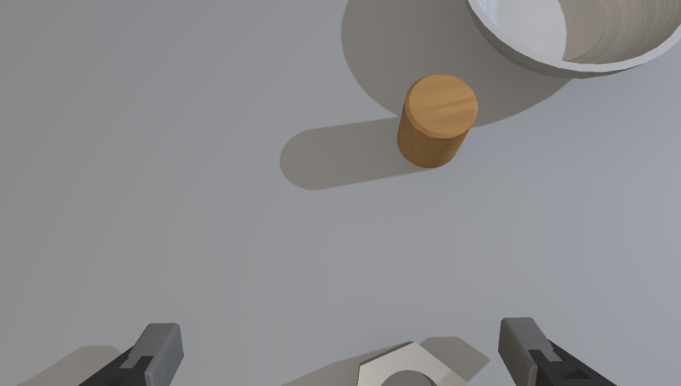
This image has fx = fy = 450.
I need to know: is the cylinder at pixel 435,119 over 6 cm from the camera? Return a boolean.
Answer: true
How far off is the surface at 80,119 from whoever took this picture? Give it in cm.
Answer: Its depth is about 18.5 cm.
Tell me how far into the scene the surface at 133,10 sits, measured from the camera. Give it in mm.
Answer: It's 201 mm away.
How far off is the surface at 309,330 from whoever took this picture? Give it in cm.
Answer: Looks like 15.8 cm.
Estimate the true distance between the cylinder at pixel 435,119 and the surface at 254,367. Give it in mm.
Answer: Looks like 103 mm.
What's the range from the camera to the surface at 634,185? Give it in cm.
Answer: Depth: 17.0 cm.
